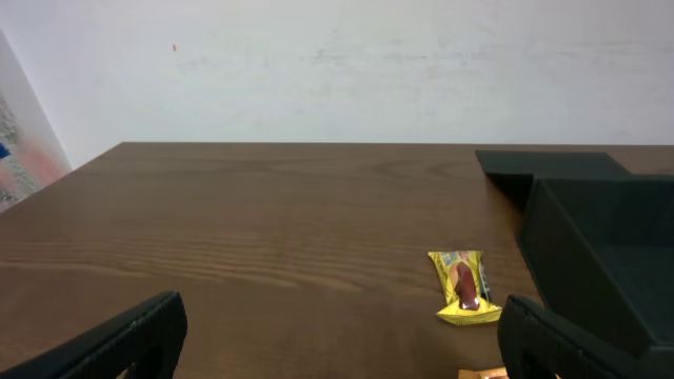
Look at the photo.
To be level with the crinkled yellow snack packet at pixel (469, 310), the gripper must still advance 13.2 centimeters.
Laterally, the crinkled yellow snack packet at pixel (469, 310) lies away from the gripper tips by 10.3 centimeters right.
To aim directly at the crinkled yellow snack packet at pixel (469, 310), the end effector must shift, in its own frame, down.
